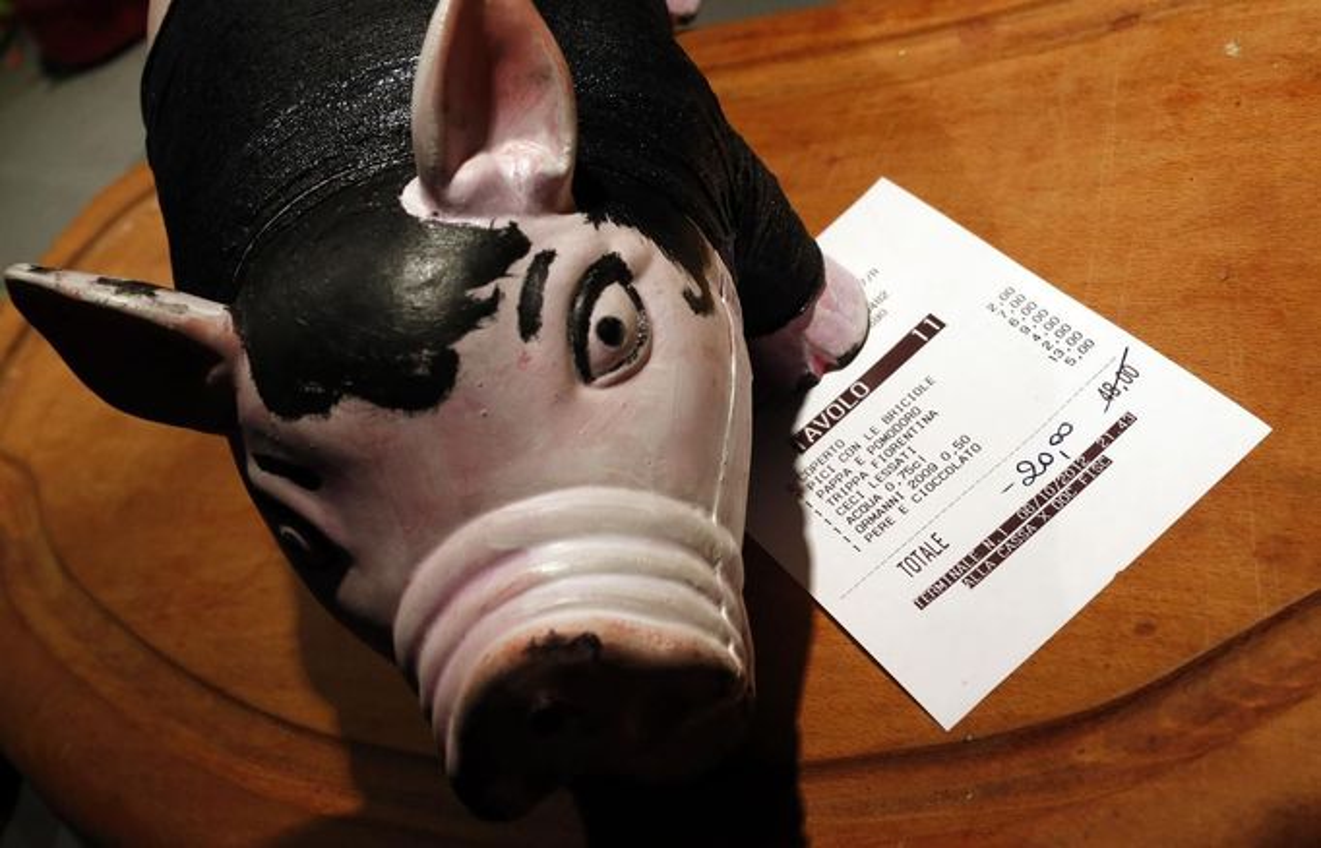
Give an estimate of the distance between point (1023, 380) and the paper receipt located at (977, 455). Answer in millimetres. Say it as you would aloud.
Nineteen millimetres.

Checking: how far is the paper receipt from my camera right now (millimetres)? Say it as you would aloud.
Three hundred thirty-three millimetres.

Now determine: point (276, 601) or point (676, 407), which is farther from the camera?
Point (276, 601).

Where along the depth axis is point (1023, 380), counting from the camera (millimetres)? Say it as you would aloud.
Three hundred forty-one millimetres.

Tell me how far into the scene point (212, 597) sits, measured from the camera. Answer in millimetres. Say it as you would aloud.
Three hundred seventy-six millimetres.

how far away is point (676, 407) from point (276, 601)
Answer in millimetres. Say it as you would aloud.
One hundred fifty-four millimetres.

